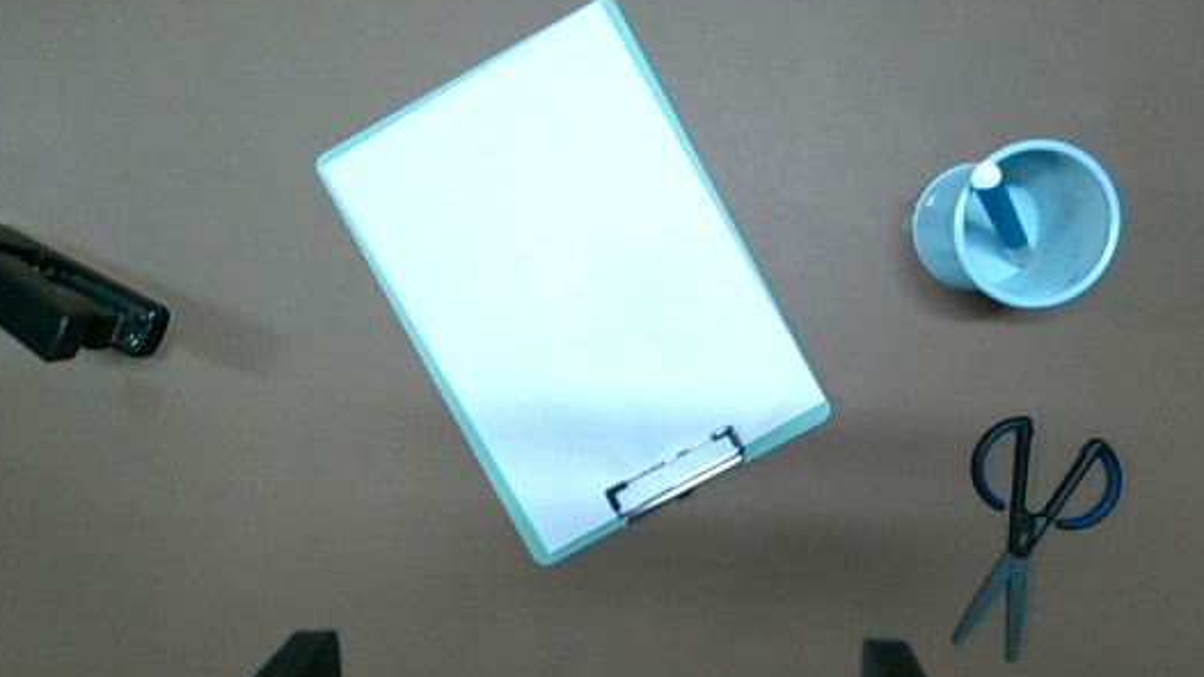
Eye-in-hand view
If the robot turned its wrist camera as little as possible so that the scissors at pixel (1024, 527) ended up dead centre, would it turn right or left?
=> Right.
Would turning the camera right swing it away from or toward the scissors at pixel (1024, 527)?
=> Toward.
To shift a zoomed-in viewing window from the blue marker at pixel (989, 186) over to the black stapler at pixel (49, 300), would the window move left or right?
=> Left.
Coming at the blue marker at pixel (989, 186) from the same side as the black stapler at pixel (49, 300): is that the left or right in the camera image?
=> Left.
